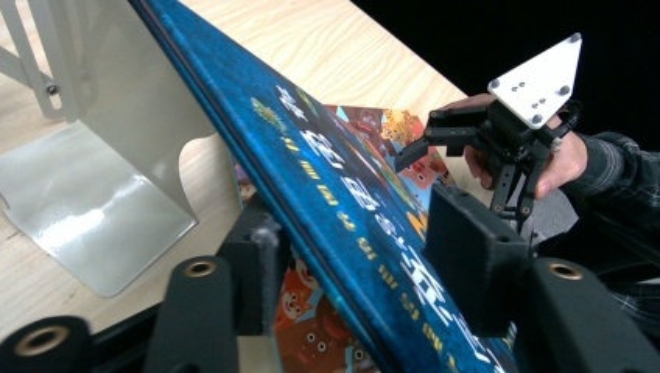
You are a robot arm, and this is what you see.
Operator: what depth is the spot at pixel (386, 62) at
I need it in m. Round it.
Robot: 0.54 metres
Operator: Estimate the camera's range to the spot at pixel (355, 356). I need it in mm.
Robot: 242 millimetres
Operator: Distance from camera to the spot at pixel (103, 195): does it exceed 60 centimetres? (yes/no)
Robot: no
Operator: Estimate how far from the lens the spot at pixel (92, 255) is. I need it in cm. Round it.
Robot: 24 centimetres
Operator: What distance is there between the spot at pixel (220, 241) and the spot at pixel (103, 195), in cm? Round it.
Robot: 10 centimetres
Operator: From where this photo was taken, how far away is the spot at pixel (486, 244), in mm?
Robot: 73 millimetres
